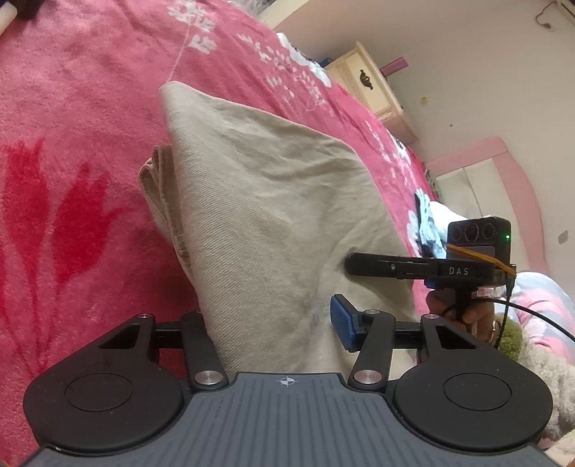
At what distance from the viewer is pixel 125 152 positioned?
158 mm

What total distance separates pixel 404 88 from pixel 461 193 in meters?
0.78

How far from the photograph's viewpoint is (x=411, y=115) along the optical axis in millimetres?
1411

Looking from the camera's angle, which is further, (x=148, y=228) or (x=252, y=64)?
(x=252, y=64)

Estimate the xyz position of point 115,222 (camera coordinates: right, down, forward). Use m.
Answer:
(-0.105, -0.013, 0.143)

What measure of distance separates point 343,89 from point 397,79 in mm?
1172

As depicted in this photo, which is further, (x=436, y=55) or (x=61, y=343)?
(x=436, y=55)

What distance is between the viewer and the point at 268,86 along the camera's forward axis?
1.046ft

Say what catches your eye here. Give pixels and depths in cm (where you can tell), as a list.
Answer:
- cream cabinet (373, 83): 114.8 cm
- beige garment (270, 187)
- pink floral blanket (90, 107): 14.1 cm
- pink headboard (503, 172): 105.9 cm

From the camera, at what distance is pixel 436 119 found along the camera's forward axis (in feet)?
4.36

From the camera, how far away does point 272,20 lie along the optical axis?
1117 millimetres

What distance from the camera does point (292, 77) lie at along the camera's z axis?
391mm

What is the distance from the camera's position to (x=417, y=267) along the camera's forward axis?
0.655 ft

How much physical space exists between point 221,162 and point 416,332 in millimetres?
103

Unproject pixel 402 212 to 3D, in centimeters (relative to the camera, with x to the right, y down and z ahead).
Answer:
(28.9, -8.1, 64.7)

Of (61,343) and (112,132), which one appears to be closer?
(61,343)

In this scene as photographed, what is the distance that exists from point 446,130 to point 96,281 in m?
1.70

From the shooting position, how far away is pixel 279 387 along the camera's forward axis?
0.193 feet
